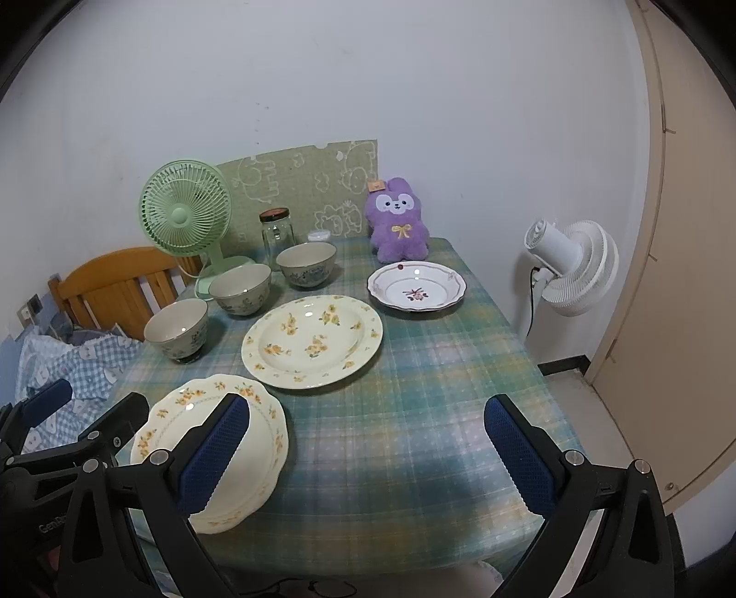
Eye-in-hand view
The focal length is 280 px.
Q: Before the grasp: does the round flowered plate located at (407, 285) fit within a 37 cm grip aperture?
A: yes
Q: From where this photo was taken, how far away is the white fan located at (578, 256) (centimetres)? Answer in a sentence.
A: In camera coordinates, the white fan located at (578, 256) has a depth of 58.3 cm.
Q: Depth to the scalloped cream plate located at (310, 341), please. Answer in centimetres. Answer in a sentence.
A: From the viewpoint of this photo, the scalloped cream plate located at (310, 341) is 42.6 cm away.
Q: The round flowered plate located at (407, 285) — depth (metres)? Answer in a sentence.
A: The z-distance from the camera to the round flowered plate located at (407, 285) is 0.539 m.
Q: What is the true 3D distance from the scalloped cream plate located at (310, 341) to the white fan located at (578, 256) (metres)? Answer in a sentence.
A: A straight line from the scalloped cream plate located at (310, 341) to the white fan located at (578, 256) would be 0.694 m long.
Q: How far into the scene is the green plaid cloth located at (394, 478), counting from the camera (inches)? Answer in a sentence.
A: The estimated depth of the green plaid cloth located at (394, 478) from the camera is 9.8 in.
